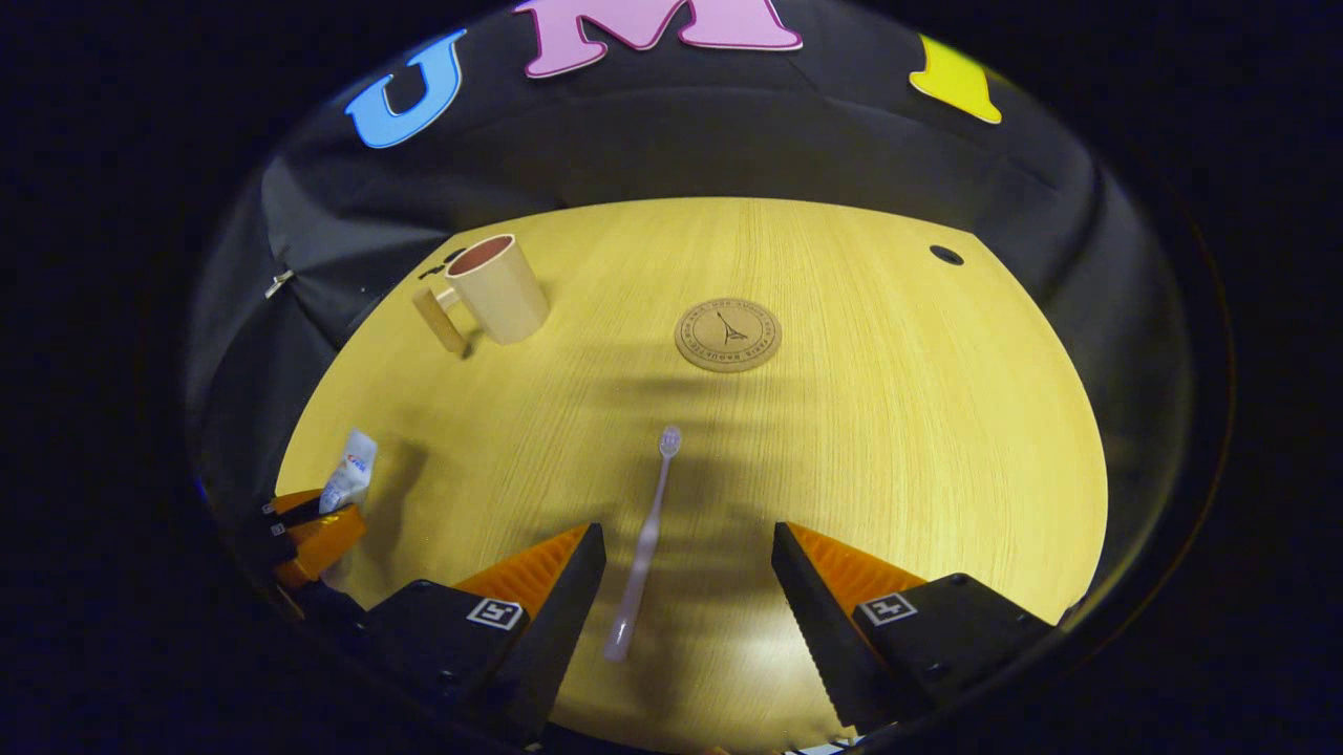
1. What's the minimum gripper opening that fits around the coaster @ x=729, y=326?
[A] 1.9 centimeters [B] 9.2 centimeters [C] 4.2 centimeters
[B] 9.2 centimeters
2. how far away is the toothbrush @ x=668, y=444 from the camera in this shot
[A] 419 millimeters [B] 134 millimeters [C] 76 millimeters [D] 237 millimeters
[D] 237 millimeters
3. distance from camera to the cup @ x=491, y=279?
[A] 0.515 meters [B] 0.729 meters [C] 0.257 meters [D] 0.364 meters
[C] 0.257 meters
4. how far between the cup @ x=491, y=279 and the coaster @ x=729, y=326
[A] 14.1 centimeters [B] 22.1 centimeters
[B] 22.1 centimeters
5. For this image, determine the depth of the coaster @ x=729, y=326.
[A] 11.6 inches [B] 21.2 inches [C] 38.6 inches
[A] 11.6 inches
